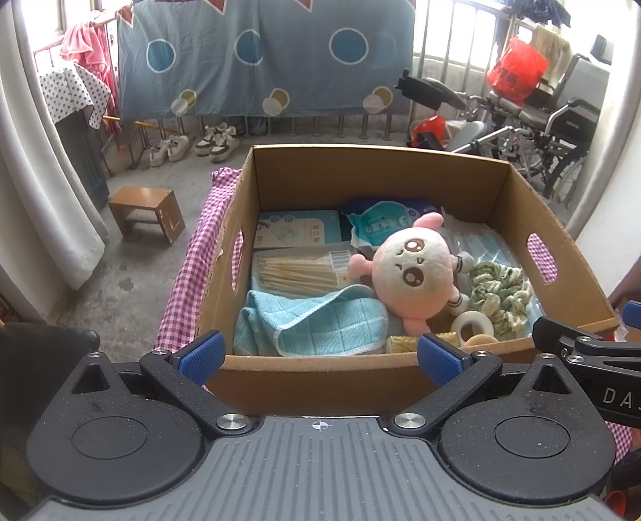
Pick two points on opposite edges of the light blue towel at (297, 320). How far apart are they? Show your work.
Physical size: about 14.3 cm
Opposite edges: (236, 323), (387, 318)
Size in pixels = sqrt((387 - 236)^2 + (323 - 318)^2) = 151 px
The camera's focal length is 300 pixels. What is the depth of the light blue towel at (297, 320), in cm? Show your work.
Depth = focal length * physical size / size in pixels = 300 * 14.3 / 151 = 28.4 cm
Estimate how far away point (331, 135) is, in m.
1.732
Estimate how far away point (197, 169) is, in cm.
146.6
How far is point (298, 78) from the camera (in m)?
1.434
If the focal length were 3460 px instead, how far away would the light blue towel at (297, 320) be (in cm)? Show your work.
Depth = focal length * physical size / size in pixels = 3460 * 14.3 / 151 = 327.7 cm
